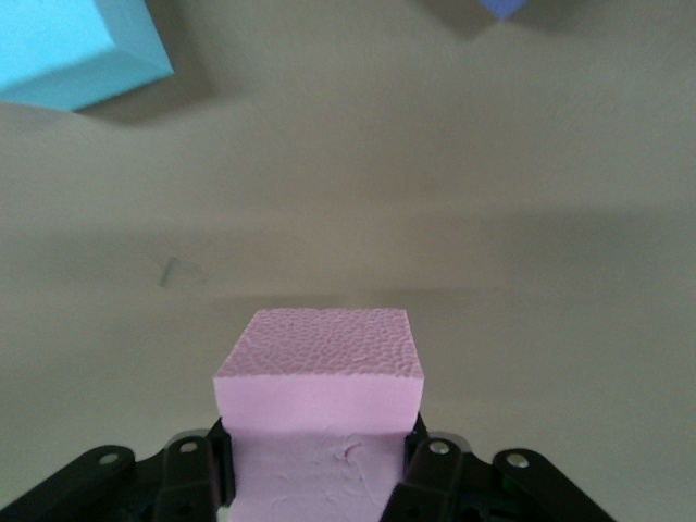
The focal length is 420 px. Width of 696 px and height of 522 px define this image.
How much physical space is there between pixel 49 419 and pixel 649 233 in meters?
0.39

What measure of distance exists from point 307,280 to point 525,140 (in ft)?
0.47

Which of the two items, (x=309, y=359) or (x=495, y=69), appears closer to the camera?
(x=309, y=359)

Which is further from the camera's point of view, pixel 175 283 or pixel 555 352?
pixel 555 352

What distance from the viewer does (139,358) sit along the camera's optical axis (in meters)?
0.26

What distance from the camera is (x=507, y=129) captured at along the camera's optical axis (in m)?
0.23

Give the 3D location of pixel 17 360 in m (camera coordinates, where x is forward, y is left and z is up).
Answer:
(0.254, 0.203, -0.058)

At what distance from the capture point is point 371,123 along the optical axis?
0.22 m

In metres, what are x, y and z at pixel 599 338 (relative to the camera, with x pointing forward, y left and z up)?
(0.264, -0.157, -0.046)

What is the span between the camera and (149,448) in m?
0.27

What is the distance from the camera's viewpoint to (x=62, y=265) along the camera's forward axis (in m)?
0.24

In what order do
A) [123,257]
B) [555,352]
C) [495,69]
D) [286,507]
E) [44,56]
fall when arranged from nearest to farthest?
[286,507]
[44,56]
[495,69]
[123,257]
[555,352]

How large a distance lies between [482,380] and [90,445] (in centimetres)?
25.8

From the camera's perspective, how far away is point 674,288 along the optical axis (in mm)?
256

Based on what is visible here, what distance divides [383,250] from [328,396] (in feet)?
0.45

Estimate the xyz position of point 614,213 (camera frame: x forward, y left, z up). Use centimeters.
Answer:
(24.2, -15.3, 3.0)

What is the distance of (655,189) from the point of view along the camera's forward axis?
239 millimetres

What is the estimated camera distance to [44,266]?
23.9 cm

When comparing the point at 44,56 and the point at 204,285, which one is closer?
the point at 44,56

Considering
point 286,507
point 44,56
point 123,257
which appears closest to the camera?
point 286,507

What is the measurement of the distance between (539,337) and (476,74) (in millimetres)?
160

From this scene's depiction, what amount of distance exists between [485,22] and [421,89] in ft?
0.15

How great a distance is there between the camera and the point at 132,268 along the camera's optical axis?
24.1 cm
